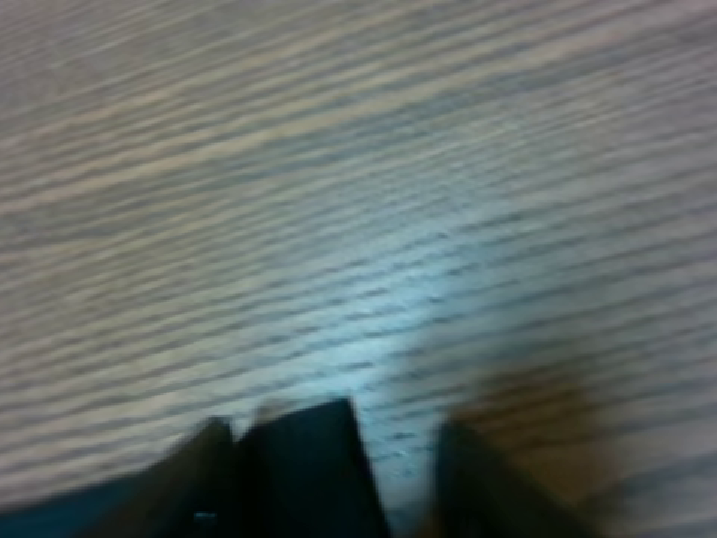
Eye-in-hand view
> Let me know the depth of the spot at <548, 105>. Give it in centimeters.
11.4
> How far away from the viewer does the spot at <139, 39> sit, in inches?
5.6
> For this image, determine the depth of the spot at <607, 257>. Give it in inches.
4.1
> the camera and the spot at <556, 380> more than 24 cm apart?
No.
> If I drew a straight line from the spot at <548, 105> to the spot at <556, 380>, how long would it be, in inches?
2.4
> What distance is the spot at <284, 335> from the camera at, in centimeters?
11.3
